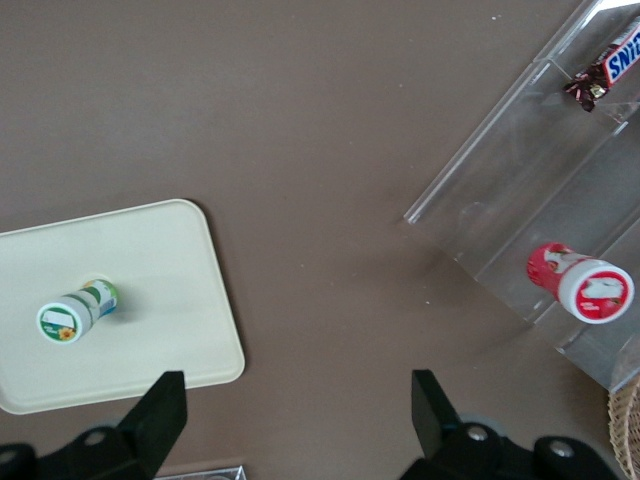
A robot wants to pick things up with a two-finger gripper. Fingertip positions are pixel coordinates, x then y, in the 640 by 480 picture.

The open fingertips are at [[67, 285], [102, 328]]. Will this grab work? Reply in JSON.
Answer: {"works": true}

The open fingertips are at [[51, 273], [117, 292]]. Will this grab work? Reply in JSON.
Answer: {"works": false, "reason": "slips"}

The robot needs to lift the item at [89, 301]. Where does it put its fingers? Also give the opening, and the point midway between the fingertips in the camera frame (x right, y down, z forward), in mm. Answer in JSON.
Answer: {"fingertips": [[56, 288], [96, 336]], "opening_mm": 76, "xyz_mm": [-308, 90, 474]}

